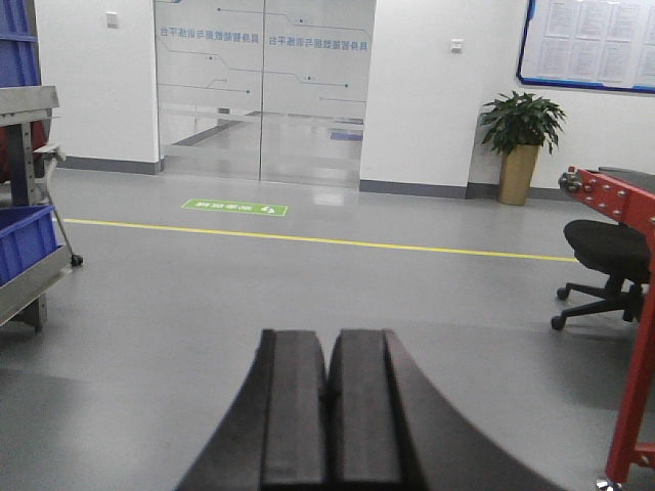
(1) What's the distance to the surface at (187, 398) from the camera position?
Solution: 5.2 ft
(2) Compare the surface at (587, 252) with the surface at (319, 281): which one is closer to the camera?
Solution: the surface at (587, 252)
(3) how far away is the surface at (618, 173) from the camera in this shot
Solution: 5.7 ft
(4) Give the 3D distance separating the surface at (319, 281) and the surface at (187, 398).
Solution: 3.4 ft
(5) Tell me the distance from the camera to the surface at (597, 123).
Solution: 14.6 ft
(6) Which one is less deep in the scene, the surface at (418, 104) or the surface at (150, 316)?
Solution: the surface at (150, 316)
